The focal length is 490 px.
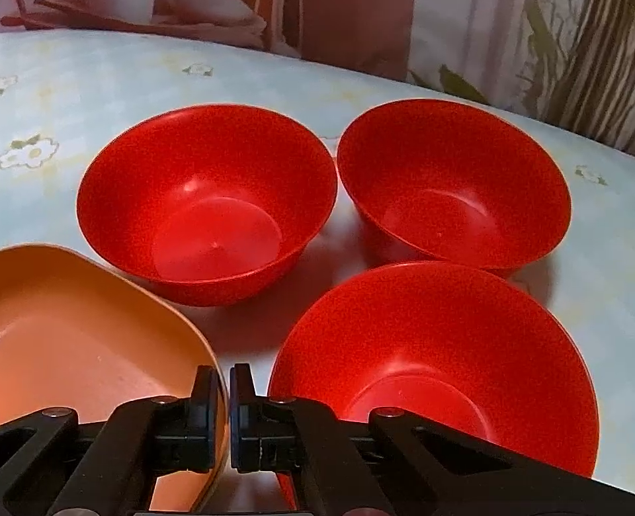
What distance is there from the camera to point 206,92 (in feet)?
1.141

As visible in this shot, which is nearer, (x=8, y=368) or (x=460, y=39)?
(x=8, y=368)

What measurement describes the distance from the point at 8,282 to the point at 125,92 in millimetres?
223

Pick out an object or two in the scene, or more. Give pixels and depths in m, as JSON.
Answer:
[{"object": "orange plate", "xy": [34, 347], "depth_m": 0.177}]

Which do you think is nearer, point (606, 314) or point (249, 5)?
point (606, 314)

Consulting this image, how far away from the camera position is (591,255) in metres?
0.264

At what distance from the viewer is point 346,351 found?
186 millimetres

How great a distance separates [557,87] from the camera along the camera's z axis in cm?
38.9

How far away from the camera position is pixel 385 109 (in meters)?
0.254

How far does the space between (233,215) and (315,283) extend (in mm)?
58

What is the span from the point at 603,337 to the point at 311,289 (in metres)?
0.159

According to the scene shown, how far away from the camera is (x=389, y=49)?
435mm

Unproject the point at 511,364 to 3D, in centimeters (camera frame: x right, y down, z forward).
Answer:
(7.9, 4.1, 18.4)

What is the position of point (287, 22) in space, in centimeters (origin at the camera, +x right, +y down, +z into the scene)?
(-2.2, -23.3, 45.1)

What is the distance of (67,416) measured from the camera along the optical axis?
0.079 metres

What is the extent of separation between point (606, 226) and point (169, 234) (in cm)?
26.8

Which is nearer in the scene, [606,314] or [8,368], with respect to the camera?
[8,368]

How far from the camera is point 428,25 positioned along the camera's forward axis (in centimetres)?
40.1
